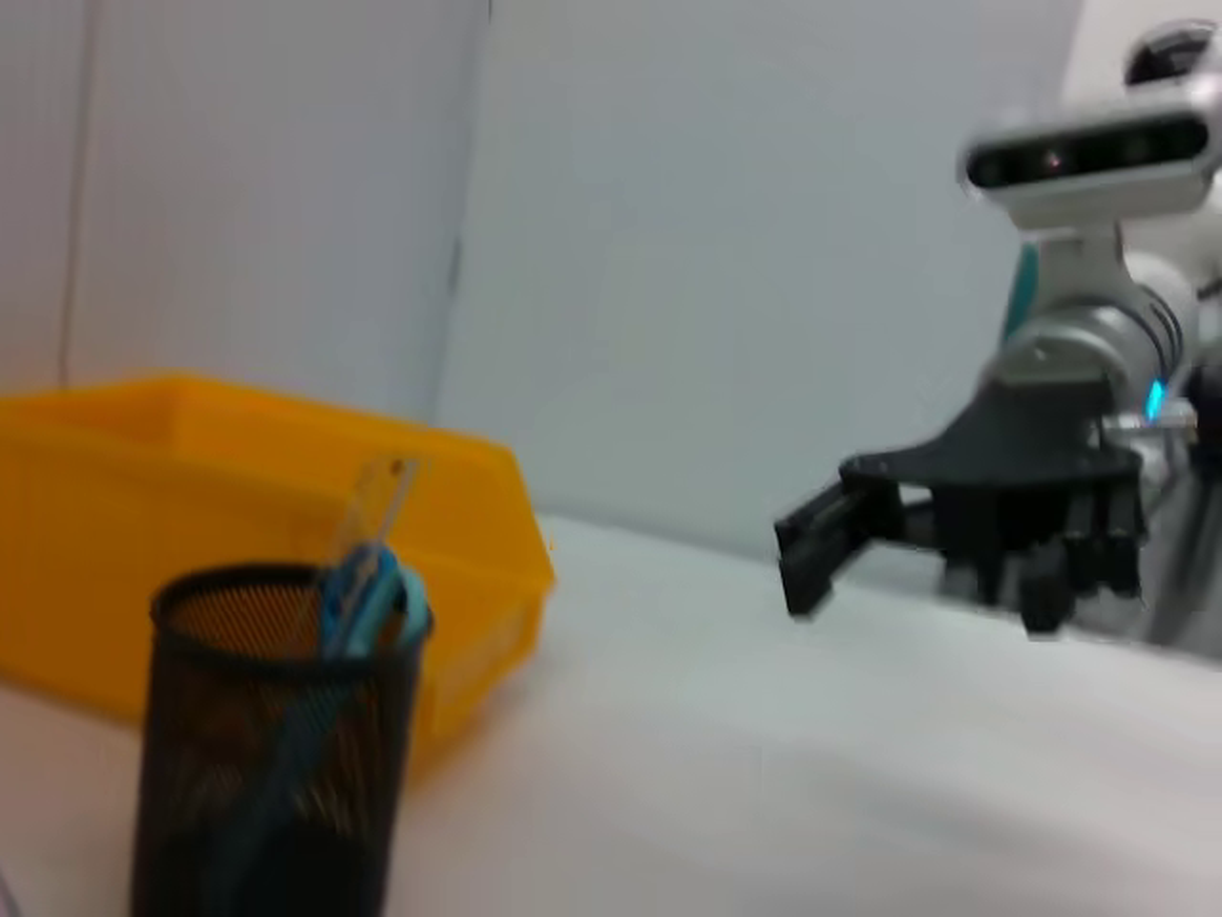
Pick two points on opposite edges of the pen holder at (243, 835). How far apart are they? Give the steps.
True size ≈ 7.5 cm
Edges: (145, 735), (406, 755)
Apparent size = sqrt((406 - 145)^2 + (755 - 735)^2) = 262 px
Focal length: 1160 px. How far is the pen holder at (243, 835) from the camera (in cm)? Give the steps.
Distance = focal length * true size / apparent size = 1160 * 7.5 / 262 = 33.2 cm
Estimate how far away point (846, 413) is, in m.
0.834
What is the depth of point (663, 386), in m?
0.867
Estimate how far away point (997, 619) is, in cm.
79.8
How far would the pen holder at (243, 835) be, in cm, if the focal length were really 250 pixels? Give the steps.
Distance = focal length * true size / apparent size = 250 * 7.5 / 262 = 7.2 cm
